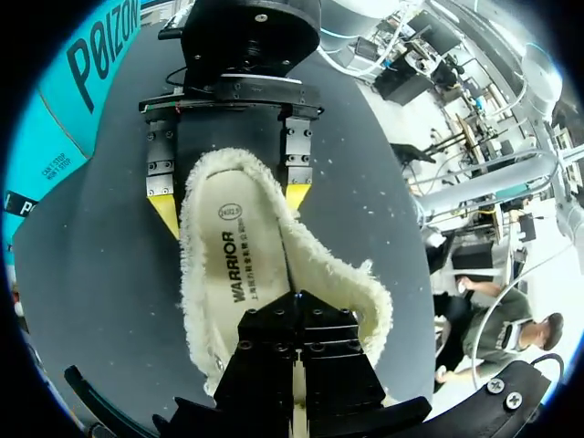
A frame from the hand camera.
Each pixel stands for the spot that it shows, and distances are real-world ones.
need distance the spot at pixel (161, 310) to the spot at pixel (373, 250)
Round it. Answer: 23 centimeters.
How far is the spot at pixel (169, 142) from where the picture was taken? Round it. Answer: 10 centimeters.
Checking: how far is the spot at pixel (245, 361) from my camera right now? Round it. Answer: 6 centimeters.
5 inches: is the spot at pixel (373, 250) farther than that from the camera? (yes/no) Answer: Yes.
